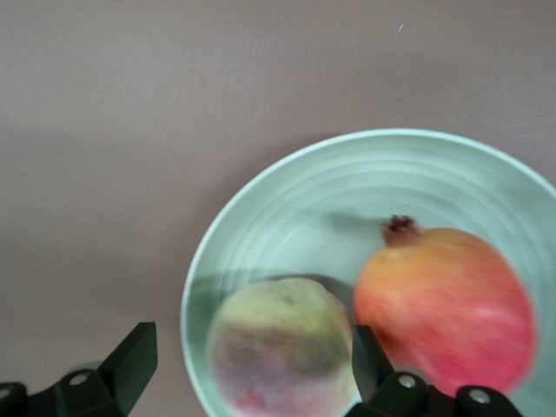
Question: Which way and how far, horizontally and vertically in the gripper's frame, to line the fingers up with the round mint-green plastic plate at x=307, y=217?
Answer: Right by 2.7 cm, then up by 5.2 cm

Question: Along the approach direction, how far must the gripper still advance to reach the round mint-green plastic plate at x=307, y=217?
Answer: About 3.4 cm

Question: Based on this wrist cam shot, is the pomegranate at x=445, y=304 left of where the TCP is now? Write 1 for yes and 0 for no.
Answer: 0

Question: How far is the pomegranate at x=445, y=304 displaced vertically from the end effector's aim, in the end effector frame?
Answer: Up by 2.5 cm

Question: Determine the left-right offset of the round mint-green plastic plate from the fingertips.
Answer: Right by 2.7 cm

